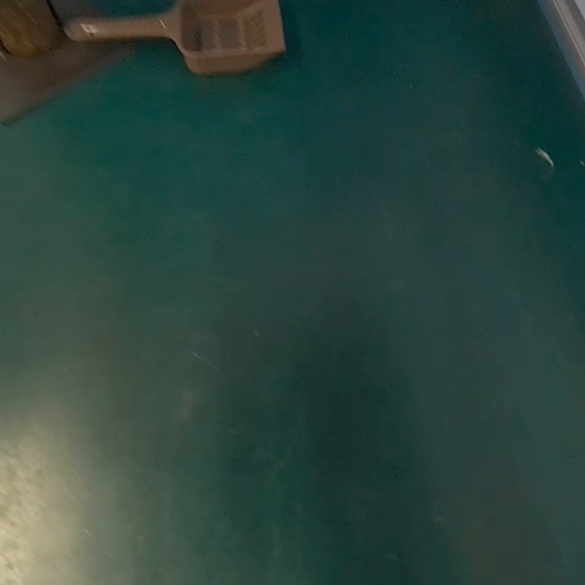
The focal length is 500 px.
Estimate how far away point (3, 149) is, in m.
0.429
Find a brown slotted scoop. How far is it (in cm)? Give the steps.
Location: (223, 27)
Opposite edges: (71, 38), (282, 29)
Size in the image = √((282 - 71)² + (38 - 29)²) = 211 px
Physical size ≈ 20.5 cm
Distance from the camera = focal length · physical size / size in the image = 500 · 20.5 / 211 = 48.6 cm
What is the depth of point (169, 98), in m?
0.469
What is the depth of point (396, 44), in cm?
52.7
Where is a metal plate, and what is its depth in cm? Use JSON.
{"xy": [10, 82], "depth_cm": 45.9}
